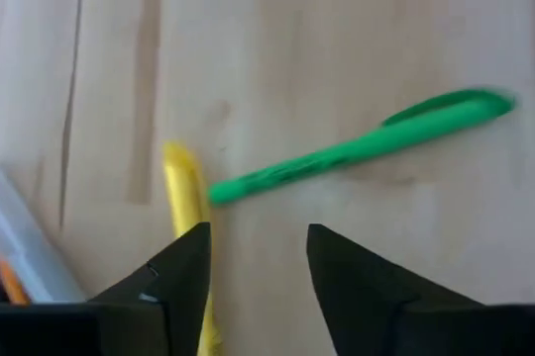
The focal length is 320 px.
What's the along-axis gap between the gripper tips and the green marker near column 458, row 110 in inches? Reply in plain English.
Ignoring sideways offset, the green marker near column 458, row 110 is ahead of the fingertips along the approach axis by 1.7 inches.
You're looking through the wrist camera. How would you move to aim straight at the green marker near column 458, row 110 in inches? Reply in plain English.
The planar move that aligns the end effector with the green marker near column 458, row 110 is 3.4 inches right and 1.5 inches up.
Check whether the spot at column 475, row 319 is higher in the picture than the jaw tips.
No.
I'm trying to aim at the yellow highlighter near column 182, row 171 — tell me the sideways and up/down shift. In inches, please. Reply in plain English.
The horizontal and vertical correction to target the yellow highlighter near column 182, row 171 is 1.2 inches left and 0.4 inches up.
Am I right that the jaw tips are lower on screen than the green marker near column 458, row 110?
Yes.
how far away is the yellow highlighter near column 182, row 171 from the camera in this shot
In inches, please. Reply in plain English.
The depth of the yellow highlighter near column 182, row 171 is 5.6 inches.
